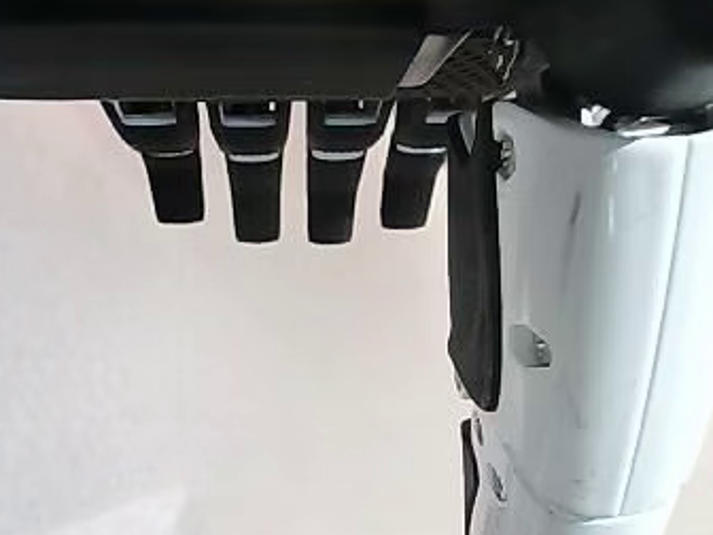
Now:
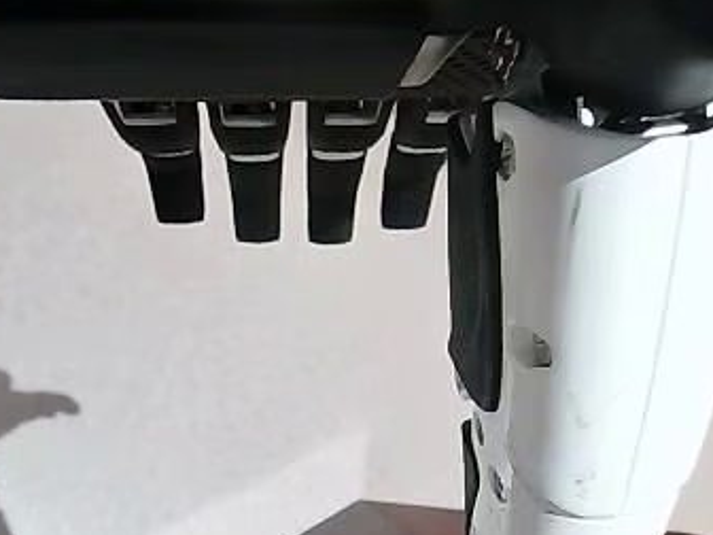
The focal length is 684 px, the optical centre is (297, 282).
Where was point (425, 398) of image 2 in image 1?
[244, 466]
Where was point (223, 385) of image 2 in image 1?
[38, 420]
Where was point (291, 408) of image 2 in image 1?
[108, 456]
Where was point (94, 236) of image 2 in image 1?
out of view
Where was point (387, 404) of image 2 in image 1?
[206, 466]
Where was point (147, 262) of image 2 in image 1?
out of view
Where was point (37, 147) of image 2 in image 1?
out of view
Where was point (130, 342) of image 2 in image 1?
out of view
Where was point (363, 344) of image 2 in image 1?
[190, 403]
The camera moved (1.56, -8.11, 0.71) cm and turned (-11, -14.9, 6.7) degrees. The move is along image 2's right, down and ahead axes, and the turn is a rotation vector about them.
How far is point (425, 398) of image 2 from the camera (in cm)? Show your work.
In image 1: (244, 466)
Lens distortion: small
With the camera's turn undone = (244, 466) rotated by (11, 14.9, -6.7) degrees = (436, 326)
Parallax in y = 326 - 398 = -72 px
Pixels from centre = 326 - 282 = 44 px
Depth = (focal length * move down - pixels from centre * move ahead) / parallax = (684 * (-8.11) - 44 * 0.71) / (-72) = (-5547.24 - 31.24) / (-72) = -5578.48 / (-72) = 77.5 cm
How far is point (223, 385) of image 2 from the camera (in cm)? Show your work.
In image 1: (38, 420)
Lens distortion: small
With the camera's turn undone = (38, 420) rotated by (11, 14.9, -6.7) degrees = (239, 299)
Parallax in y = 299 - 385 = -86 px
Pixels from centre = 299 - 282 = 17 px
Depth = (focal length * move down - pixels from centre * move ahead) / parallax = (684 * (-8.11) - 17 * 0.71) / (-86) = (-5547.24 - 12.07) / (-86) = -5559.31 / (-86) = 64.6 cm
